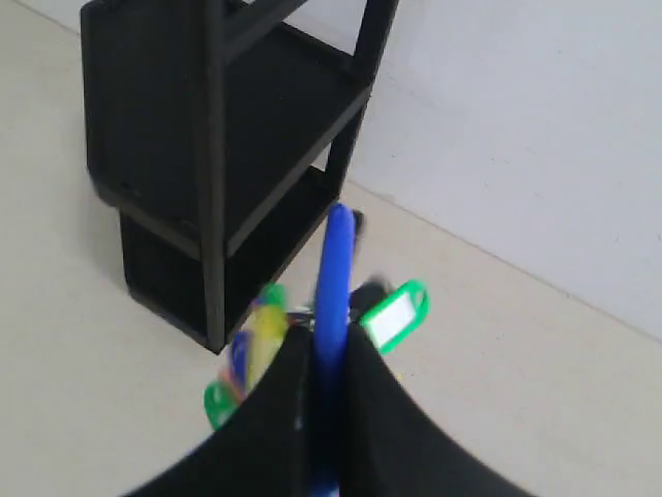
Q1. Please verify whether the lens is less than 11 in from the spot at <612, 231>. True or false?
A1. false

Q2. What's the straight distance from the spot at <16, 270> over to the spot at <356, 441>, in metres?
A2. 0.503 m

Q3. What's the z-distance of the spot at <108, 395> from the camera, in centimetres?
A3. 43.0 cm

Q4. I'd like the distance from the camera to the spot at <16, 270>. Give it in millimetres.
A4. 481 mm

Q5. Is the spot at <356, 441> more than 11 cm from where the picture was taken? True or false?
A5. false

